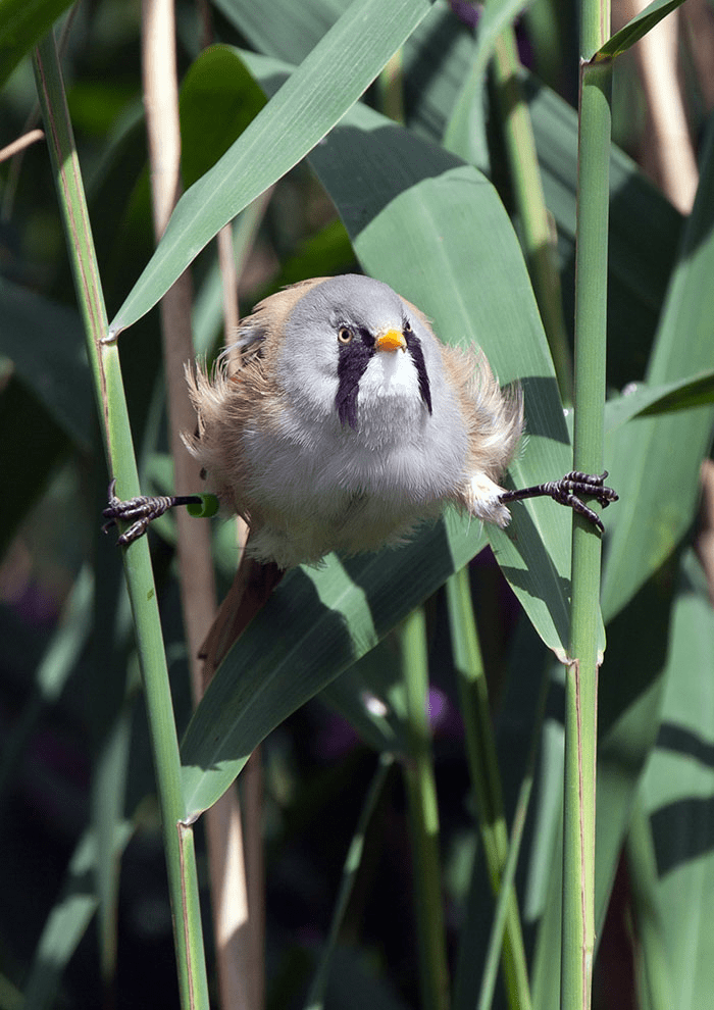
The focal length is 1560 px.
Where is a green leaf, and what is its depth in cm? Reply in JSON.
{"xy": [310, 647], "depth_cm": 25.2}
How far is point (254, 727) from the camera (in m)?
0.238
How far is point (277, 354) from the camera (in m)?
0.275
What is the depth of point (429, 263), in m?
0.261
